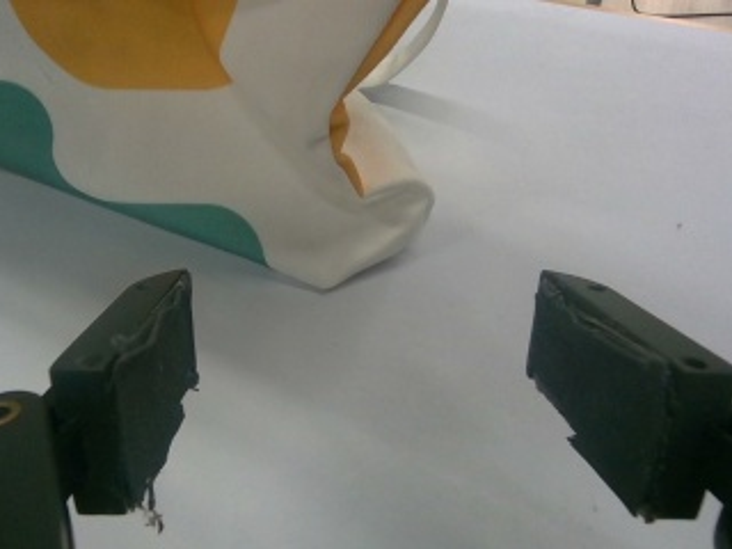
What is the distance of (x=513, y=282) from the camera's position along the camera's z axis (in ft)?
0.663

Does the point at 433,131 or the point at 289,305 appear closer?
the point at 289,305

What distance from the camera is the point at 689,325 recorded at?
19.2 cm

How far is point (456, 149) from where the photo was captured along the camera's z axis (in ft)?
0.835

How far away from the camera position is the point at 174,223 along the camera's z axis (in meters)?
0.199

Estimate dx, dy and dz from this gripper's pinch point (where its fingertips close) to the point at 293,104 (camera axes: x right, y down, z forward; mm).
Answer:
(-20, -57, 35)

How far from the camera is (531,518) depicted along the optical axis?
0.148 meters

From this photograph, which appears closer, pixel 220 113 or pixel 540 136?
pixel 220 113

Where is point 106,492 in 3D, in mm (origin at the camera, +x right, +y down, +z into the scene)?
(-37, 31, 67)

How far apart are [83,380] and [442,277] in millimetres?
155

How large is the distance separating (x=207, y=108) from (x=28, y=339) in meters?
0.110

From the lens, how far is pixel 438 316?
190mm

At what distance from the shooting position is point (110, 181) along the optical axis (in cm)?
19.5

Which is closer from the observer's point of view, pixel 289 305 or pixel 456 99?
pixel 289 305

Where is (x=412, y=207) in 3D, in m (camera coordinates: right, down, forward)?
(0.017, -0.025, 0.187)

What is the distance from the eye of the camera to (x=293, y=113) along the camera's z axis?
150 mm

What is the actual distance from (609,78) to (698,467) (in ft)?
0.924

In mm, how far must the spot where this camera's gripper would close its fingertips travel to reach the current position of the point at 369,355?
70

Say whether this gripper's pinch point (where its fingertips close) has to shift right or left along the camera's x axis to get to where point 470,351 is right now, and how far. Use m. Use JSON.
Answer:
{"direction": "right", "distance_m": 0.039}

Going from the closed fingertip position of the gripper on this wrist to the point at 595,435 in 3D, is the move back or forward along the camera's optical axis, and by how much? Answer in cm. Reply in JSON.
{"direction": "back", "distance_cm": 2.8}

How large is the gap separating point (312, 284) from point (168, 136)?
7.8 cm

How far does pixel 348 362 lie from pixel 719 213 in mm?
177

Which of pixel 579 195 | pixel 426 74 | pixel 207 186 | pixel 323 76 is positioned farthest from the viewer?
pixel 426 74

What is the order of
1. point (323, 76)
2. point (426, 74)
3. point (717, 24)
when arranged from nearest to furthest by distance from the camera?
point (323, 76) → point (426, 74) → point (717, 24)

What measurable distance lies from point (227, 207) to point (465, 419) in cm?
11.3

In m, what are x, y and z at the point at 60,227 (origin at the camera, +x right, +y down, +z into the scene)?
(-0.139, -0.021, 0.213)

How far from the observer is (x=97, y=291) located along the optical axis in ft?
0.629
